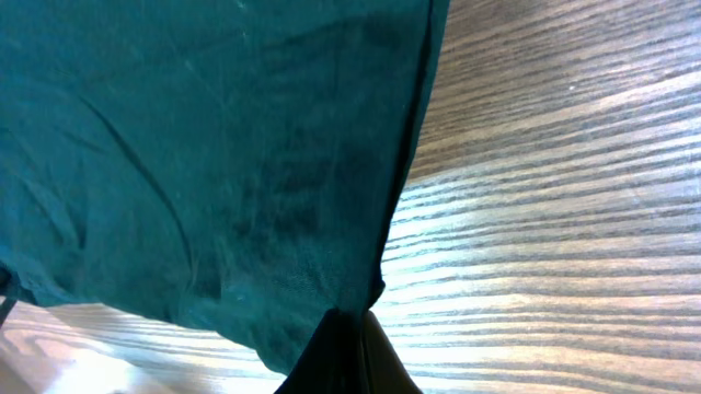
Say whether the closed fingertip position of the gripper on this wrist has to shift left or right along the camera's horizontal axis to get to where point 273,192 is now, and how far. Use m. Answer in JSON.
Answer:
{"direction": "left", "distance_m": 0.033}

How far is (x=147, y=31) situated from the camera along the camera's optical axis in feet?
0.47

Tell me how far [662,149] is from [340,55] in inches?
3.90

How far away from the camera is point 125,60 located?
0.510 feet

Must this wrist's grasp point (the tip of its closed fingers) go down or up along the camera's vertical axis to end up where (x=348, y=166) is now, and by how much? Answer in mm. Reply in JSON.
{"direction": "up", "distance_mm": 46}

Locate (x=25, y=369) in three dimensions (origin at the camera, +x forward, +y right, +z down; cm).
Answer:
(66.7, -60.7, 32.8)

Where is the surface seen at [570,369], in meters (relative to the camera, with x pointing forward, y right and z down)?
(0.152, 0.096, 0.075)

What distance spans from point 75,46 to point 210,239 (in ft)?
0.36

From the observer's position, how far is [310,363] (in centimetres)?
6.3

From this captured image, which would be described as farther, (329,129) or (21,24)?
(21,24)

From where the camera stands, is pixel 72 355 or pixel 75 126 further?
pixel 72 355

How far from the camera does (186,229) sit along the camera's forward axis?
0.20 metres

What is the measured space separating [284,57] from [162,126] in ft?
0.26

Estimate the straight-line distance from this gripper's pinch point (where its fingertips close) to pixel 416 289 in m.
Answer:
0.08

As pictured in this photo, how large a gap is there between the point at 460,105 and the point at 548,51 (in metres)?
0.03

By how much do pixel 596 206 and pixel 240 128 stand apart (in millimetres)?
134

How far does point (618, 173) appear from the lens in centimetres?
10.8

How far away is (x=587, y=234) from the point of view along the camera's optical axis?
12.0 cm

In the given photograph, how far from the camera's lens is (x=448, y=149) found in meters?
0.12

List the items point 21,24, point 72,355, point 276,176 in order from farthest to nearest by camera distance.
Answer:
1. point 72,355
2. point 21,24
3. point 276,176

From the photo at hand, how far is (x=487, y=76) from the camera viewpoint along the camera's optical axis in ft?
0.36

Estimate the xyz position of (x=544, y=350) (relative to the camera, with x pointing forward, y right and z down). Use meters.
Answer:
(0.153, 0.086, 0.067)

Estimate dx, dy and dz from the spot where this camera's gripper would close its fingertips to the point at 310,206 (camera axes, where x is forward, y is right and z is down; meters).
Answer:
(0.058, -0.015, -0.030)

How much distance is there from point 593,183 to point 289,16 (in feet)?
0.37

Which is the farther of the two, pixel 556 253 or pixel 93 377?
pixel 93 377

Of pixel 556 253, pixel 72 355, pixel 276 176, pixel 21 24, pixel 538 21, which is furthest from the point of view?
pixel 72 355

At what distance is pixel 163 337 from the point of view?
317 mm
